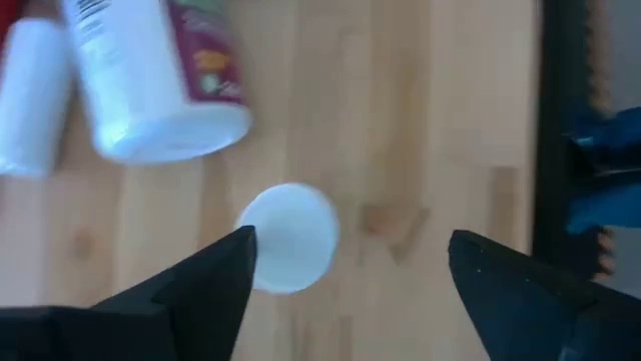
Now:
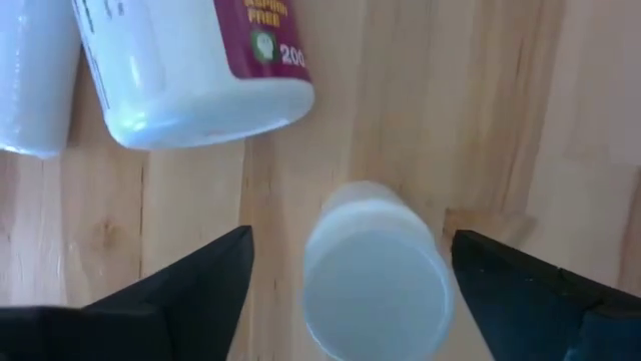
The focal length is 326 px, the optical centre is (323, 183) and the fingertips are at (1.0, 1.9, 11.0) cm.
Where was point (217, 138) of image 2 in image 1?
[179, 154]
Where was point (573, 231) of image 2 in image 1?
[457, 218]
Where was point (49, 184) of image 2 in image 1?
[34, 202]
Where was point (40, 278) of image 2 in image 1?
[19, 285]
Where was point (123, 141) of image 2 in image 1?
[109, 151]
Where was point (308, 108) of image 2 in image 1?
[248, 128]
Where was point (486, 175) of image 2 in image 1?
[388, 177]
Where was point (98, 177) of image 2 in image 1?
[79, 195]
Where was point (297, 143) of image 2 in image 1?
[244, 160]
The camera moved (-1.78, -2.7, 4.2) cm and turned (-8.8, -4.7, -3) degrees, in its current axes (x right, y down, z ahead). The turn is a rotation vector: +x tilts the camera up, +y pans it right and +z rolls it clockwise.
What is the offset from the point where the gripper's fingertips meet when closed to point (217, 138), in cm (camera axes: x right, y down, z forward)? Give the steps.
Same point in image 1: (179, 154)
Lens distortion: small
Corrected for the turn = (179, 154) rotated by (8.8, 4.7, 3) degrees = (210, 97)
Shift in y = 97 - 138 = -41 px
Pixels from centre = 97 - 183 = -86 px
Depth = (focal length * move down - pixels from centre * move ahead) / shift = (326 * (-2.7) - (-86) * 4.2) / (-41) = (-880.2 - (-361.2)) / (-41) = -519 / (-41) = 12.7 cm
Right of the camera = (x - centre x) * depth / focal length = (217 - 323) * 12.7 / 326 = -4.1 cm
Down from the camera = (y - centre y) * depth / focal length = (138 - 183) * 12.7 / 326 = -1.8 cm
From the fingertips = (right, down, depth) - fingertips = (-4.1, -1.8, 12.7) - (1.0, 1.9, 11.0) = (-5.1, -3.7, 1.7) cm
Would the fingertips close on that exact spot? no
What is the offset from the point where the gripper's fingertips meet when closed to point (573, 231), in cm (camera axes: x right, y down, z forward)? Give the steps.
Same point in image 1: (457, 218)
Lens distortion: small
Corrected for the turn = (457, 218) rotated by (8.8, 4.7, 3) degrees = (488, 176)
Shift in x = 488 - 573 = -85 px
Pixels from centre = 488 - 323 = 165 px
Depth = (focal length * move right - pixels from centre * move ahead) / shift = (326 * (-1.78) - 165 * 4.2) / (-85) = (-580.28 - 693) / (-85) = -1273.28 / (-85) = 15.0 cm
Right of the camera ≈ 11.7 cm
Down from the camera ≈ 2.2 cm
From the fingertips = (right, down, depth) - fingertips = (11.7, 2.2, 15.0) - (1.0, 1.9, 11.0) = (10.7, 0.3, 4.0) cm
Would the fingertips close on that exact spot? no
